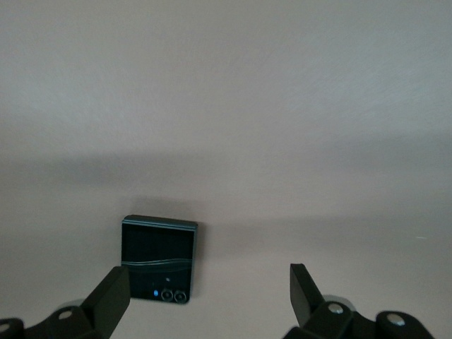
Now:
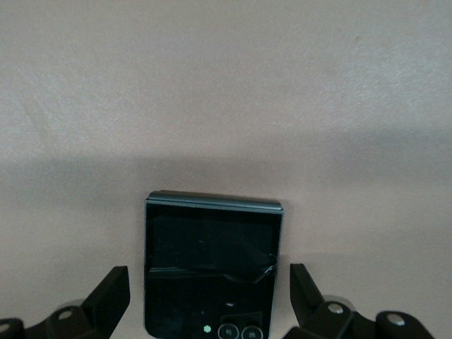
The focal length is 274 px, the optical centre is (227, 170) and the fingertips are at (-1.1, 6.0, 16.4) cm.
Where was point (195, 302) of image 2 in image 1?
[149, 278]
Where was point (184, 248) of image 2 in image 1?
[142, 248]
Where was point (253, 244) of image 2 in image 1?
[180, 246]
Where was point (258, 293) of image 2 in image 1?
[183, 273]
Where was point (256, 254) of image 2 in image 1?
[181, 252]
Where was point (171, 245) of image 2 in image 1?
[135, 246]
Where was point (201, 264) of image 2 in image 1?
[152, 257]
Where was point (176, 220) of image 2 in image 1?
[138, 232]
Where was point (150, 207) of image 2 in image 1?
[124, 225]
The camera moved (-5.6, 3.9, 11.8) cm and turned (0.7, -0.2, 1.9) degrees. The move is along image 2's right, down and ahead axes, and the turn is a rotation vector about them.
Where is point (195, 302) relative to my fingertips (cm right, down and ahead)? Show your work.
Match in image 1: (149, 278)
Lens distortion: small
Corrected for the turn = (149, 278) rotated by (-0.7, 0.2, -1.9) degrees = (153, 284)
Disparity in x = 153 - 195 = -42 px
Pixels from centre = 153 - 227 = -74 px
Depth = (focal length · move right - pixels from centre · move ahead) / disparity = (274 · (-5.6) - (-74) · 11.8) / (-42) = (-1534.4 - (-873.2)) / (-42) = -661.2 / (-42) = 15.7 cm
Right of the camera = (x - centre x) · depth / focal length = (195 - 227) · 15.7 / 274 = -1.8 cm
Down from the camera = (y - centre y) · depth / focal length = (302 - 170) · 15.7 / 274 = 7.6 cm
From the fingertips = (right, down, depth) - fingertips = (-1.8, 7.6, 15.7) - (-1.1, 6.0, 16.4) = (-0.7, 1.6, -0.7) cm
Would the fingertips close on that exact spot? maybe
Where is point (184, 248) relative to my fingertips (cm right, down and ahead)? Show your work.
Match in image 1: (142, 248)
Lens distortion: small
Corrected for the turn = (142, 248) rotated by (-0.7, 0.2, -1.9) degrees = (145, 254)
Disparity in x = 145 - 184 = -39 px
Pixels from centre = 145 - 227 = -82 px
Depth = (focal length · move right - pixels from centre · move ahead) / disparity = (274 · (-5.6) - (-82) · 11.8) / (-39) = (-1534.4 - (-967.6)) / (-39) = -566.8 / (-39) = 14.5 cm
Right of the camera = (x - centre x) · depth / focal length = (184 - 227) · 14.5 / 274 = -2.3 cm
Down from the camera = (y - centre y) · depth / focal length = (248 - 170) · 14.5 / 274 = 4.1 cm
From the fingertips = (right, down, depth) - fingertips = (-2.3, 4.1, 14.5) - (-1.1, 6.0, 16.4) = (-1.2, -1.9, -1.9) cm
Would the fingertips close on that exact spot? no
